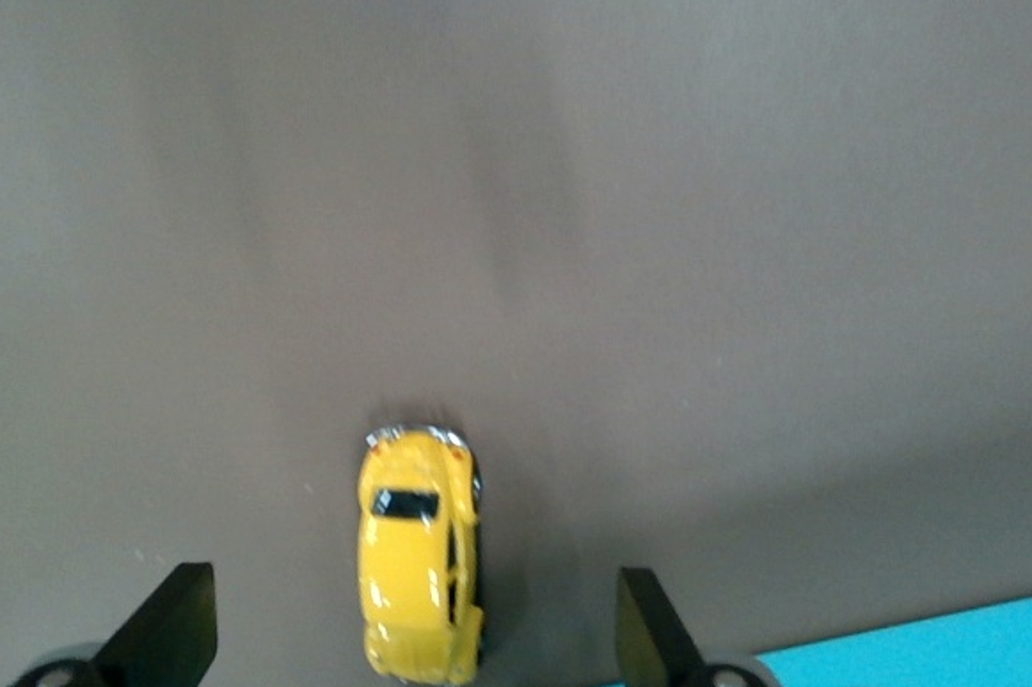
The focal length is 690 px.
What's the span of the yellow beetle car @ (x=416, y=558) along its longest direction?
0.102 m
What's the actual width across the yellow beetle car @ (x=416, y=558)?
0.046 m
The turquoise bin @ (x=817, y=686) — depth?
0.241 m
